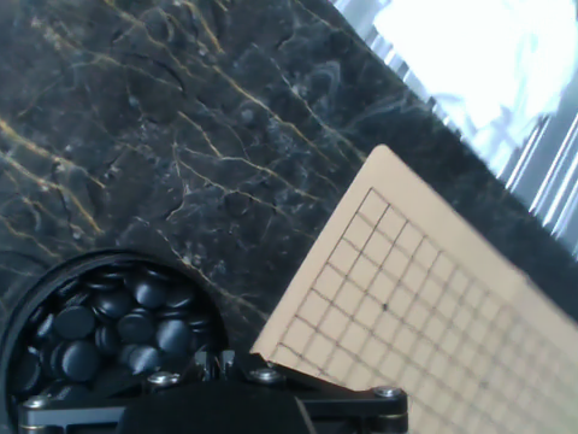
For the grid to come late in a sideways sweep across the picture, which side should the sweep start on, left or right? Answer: Left.
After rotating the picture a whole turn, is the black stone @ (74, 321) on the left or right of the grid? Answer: Left.
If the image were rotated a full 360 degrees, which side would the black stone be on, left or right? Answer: Left.
